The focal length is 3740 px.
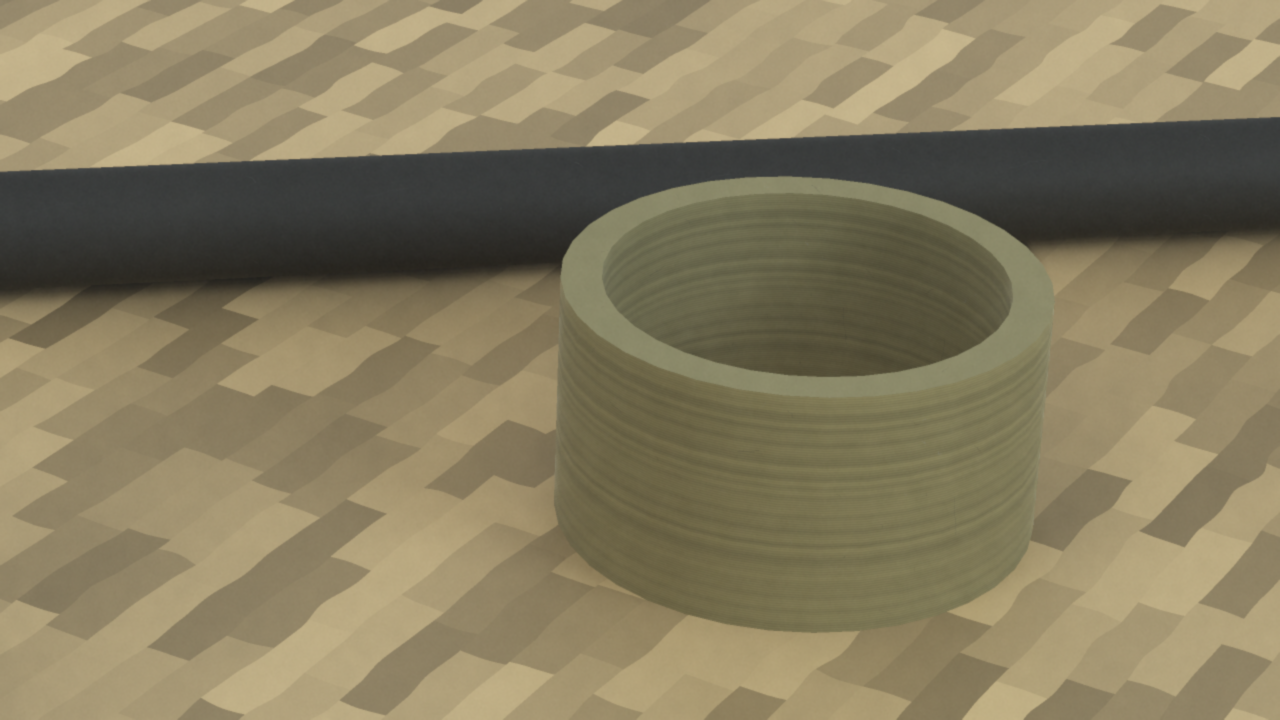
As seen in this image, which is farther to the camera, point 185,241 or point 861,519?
point 185,241

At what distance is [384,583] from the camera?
0.682m

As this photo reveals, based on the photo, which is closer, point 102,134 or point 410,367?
point 410,367

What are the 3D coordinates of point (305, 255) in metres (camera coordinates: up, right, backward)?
(0.022, -0.070, -0.778)

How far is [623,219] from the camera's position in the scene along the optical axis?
71.1 centimetres

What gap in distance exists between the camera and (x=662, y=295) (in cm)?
72.3

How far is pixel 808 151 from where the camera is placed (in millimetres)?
797

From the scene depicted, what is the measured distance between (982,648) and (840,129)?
22.6 cm

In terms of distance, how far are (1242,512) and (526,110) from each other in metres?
0.228

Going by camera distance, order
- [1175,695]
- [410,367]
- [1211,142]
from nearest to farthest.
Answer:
[1175,695], [410,367], [1211,142]

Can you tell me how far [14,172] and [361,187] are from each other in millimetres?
72

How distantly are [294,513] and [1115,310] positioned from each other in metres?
0.192

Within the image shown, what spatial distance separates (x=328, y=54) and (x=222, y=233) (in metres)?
0.135

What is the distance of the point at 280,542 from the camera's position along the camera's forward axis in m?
0.694

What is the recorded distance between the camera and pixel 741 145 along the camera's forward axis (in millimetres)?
798

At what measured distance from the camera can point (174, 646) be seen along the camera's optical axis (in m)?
0.660

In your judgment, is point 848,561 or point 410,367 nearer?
point 848,561

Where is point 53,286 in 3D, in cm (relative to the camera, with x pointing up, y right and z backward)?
(1.5, -12.2, -77.5)

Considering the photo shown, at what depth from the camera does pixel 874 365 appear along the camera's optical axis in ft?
2.418

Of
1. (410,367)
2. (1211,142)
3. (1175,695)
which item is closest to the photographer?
(1175,695)

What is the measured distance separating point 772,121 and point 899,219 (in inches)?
6.12

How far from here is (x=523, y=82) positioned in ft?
2.910

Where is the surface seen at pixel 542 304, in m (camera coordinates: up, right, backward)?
(0.012, -0.020, -0.784)
